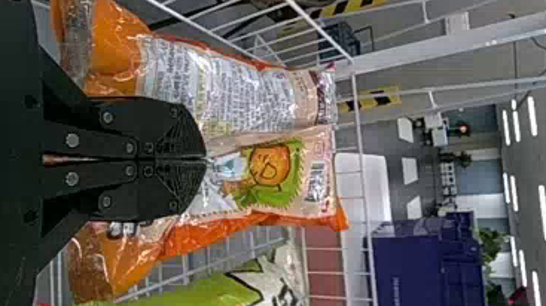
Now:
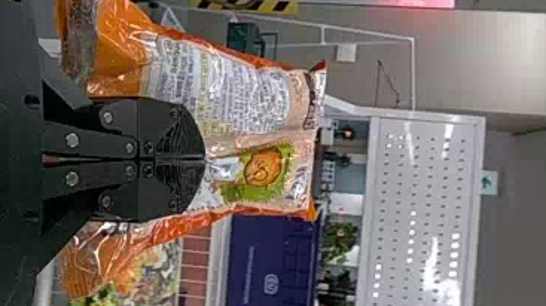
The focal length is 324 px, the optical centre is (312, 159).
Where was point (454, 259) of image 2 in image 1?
out of view
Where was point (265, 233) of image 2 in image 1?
[410, 260]
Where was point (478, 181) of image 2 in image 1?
out of view
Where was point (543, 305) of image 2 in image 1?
out of view
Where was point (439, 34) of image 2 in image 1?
out of view
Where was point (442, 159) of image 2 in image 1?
out of view
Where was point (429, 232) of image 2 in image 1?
out of view
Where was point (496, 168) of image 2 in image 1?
out of view
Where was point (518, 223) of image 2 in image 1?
out of view
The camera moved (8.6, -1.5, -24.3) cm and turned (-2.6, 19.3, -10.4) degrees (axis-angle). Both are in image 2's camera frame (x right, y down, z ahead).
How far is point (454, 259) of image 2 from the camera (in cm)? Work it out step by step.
Match in image 1: out of view, so can't triangulate
Depth ≈ 53.8 cm
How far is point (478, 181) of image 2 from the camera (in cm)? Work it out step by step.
Match in image 1: out of view, so can't triangulate
Depth ≈ 53.7 cm
